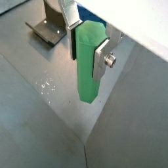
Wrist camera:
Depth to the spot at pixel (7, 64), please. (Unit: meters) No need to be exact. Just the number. 0.32
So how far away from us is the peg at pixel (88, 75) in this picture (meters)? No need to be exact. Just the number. 0.14
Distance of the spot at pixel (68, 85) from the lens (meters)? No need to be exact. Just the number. 0.33
